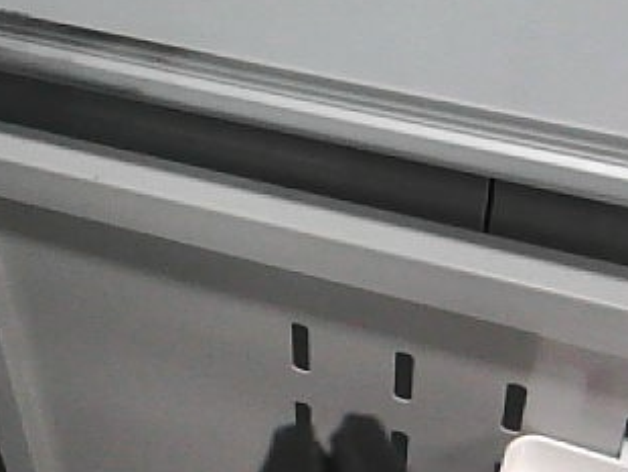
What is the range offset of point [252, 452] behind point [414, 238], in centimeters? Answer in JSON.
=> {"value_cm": 10.6}
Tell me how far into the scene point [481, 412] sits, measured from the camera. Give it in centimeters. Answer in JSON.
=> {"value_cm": 35.4}
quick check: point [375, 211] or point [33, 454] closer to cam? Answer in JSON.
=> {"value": "point [375, 211]"}
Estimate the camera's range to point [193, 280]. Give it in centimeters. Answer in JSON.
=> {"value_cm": 36.7}
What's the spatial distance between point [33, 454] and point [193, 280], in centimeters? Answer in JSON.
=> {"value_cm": 15.6}
